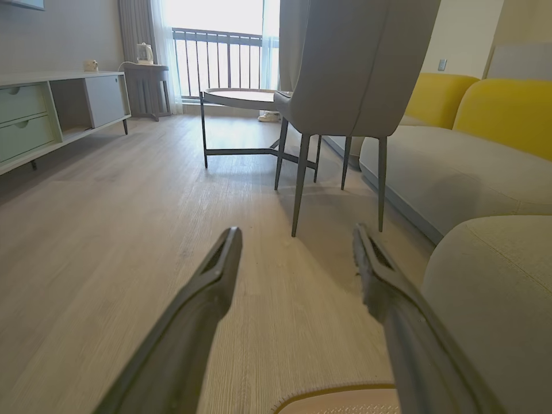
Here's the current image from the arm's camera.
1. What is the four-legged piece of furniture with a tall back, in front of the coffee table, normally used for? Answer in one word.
Sitting
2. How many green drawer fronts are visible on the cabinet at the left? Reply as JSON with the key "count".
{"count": 2}
3. Which one is more in the foreground, the grey chair at (349, 68) or the low cabinet at (7, 124)?
the grey chair
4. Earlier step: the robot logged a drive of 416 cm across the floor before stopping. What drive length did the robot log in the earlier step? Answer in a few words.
416 cm
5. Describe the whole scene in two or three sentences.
This is a living room with a pale wood-look floor, seen from low down between two dark gripper fingers. A chair and a round coffee table stand in the middle, with a low cabinet on the left and a sofa with yellow parts on the right. At the far end, a bright window with curtains looks out on a dark railing.
